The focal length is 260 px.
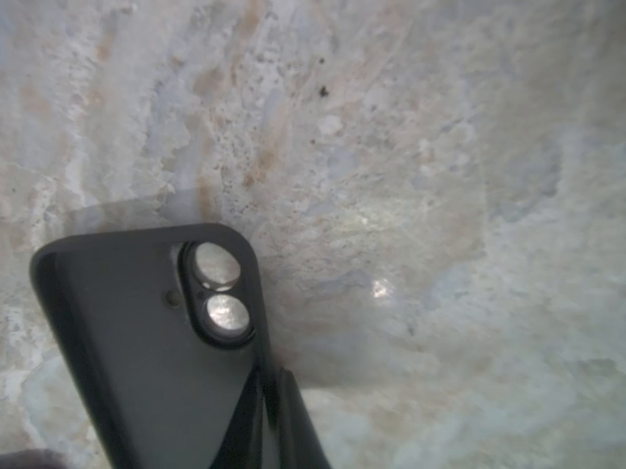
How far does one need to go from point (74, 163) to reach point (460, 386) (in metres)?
0.14

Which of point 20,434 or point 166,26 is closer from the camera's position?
point 166,26

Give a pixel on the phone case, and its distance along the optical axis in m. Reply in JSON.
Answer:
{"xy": [158, 345], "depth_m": 0.090}

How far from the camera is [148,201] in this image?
0.07 metres

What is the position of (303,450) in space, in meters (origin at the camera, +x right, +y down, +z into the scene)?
(-0.002, 0.046, 0.060)

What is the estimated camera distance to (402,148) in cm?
7.5

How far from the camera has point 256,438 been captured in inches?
2.52

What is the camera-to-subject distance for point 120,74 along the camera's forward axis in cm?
6.5

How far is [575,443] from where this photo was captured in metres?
0.11

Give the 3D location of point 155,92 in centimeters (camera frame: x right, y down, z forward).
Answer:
(-4.4, -3.7, 6.7)

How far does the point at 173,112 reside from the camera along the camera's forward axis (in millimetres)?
69

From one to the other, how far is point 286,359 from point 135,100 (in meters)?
0.09

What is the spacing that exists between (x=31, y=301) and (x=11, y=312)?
0.01 metres

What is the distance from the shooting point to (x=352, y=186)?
0.08 meters

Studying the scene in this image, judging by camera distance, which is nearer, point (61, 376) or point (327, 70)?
point (327, 70)

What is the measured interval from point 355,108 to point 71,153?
0.09 m

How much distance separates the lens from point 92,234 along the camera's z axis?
7.7 centimetres
